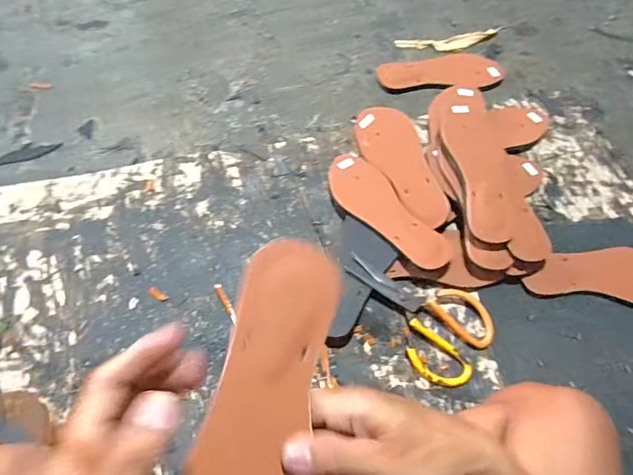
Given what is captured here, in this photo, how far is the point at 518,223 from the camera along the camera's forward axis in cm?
66.1

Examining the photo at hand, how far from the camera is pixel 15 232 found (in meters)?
0.659

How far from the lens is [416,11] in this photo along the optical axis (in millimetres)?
937

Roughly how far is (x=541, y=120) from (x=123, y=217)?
2.330 ft

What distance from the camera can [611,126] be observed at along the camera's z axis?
0.879m

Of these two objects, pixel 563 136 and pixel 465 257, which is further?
pixel 563 136

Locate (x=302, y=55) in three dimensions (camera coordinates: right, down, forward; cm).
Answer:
(-2.6, -34.7, 87.4)

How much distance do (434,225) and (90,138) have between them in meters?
0.575

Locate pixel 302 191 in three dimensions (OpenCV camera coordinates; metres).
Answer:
(-0.023, -0.073, 0.737)

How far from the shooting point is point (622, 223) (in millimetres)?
716

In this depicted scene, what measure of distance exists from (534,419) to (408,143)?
0.433 m

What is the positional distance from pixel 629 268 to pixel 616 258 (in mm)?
22

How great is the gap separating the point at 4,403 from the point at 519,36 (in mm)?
1043

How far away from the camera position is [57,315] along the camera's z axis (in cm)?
61.2

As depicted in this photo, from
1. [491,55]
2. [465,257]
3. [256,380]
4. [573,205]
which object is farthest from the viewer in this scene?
[491,55]

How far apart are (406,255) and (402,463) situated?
0.396 m

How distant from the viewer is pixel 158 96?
0.807m

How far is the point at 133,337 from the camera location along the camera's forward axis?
0.601m

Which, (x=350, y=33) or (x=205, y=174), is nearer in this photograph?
(x=205, y=174)

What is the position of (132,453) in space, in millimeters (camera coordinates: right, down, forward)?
(-90, 105, 223)

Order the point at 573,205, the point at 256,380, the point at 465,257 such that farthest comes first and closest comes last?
the point at 573,205 → the point at 465,257 → the point at 256,380

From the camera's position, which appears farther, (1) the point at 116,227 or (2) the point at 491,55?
(2) the point at 491,55

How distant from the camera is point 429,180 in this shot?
0.702 metres
